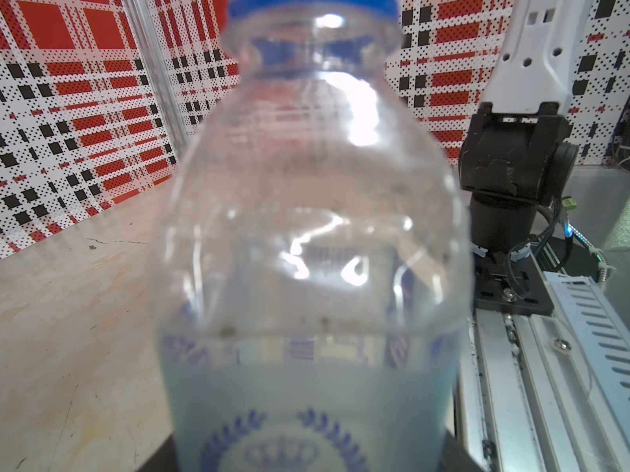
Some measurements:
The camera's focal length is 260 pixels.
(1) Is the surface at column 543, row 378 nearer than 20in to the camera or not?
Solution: yes
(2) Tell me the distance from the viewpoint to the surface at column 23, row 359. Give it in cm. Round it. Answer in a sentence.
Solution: Along the camera's viewing axis, the surface at column 23, row 359 is 27cm out.
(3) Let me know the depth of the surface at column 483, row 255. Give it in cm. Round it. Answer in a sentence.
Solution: In camera coordinates, the surface at column 483, row 255 has a depth of 30cm.
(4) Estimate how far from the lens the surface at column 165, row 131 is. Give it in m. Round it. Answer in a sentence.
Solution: The distance from the camera to the surface at column 165, row 131 is 0.76m.
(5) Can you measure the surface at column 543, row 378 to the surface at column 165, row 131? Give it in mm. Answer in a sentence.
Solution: Measured point to point, the surface at column 543, row 378 and the surface at column 165, row 131 are 910mm apart.
